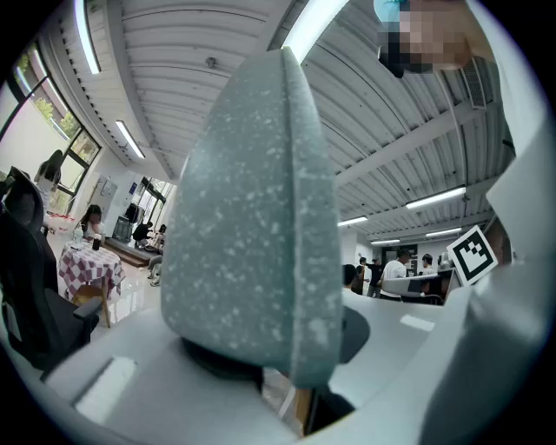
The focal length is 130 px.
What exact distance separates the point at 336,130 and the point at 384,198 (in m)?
2.296

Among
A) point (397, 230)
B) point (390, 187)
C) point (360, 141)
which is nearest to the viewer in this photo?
point (360, 141)

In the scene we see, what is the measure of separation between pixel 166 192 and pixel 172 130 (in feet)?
13.818

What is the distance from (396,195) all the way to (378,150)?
1.624 m

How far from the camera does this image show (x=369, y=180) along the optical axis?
236.0cm

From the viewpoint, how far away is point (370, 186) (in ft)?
8.264

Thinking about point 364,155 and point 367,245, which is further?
point 367,245

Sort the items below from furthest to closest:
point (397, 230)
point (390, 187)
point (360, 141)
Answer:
1. point (397, 230)
2. point (390, 187)
3. point (360, 141)

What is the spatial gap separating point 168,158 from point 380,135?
185.81 inches

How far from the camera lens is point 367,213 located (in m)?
3.661

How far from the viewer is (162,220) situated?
4.665 meters

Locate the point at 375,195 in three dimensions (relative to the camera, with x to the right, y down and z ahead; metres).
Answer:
(2.412, -0.633, 2.738)

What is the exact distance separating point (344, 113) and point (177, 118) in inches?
105.38

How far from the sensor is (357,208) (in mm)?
3543

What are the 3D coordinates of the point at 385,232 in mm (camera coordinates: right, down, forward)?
(4539, 486, 4582)

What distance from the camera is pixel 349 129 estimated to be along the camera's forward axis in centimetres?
152.8

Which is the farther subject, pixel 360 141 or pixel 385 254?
pixel 385 254

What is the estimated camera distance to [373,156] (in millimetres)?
1724

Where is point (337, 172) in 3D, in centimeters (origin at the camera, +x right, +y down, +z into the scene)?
(122.4, -98.3, 243.2)

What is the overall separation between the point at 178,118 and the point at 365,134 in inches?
120.90

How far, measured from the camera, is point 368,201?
120.41 inches

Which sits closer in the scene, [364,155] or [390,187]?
[364,155]

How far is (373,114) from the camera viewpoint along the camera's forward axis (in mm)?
1180
